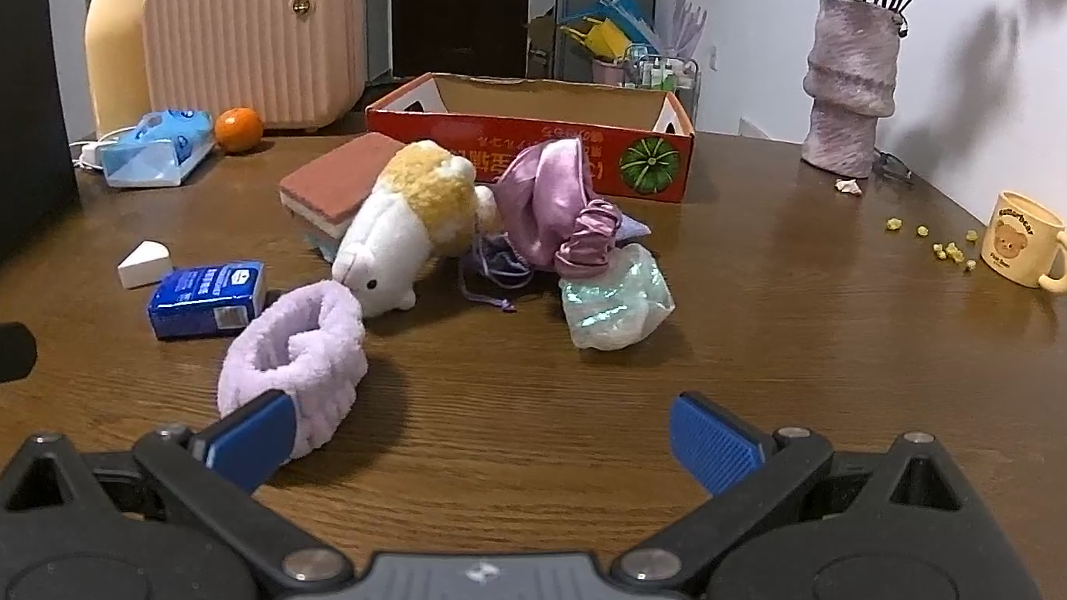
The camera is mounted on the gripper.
the purple satin scrunchie at pixel 558,227 est. width: 2.3 inches
the purple satin scrunchie at pixel 558,227 max extent: 3.3 inches
d(the purple satin scrunchie at pixel 558,227, the blue tissue pack at pixel 214,301): 8.5 inches
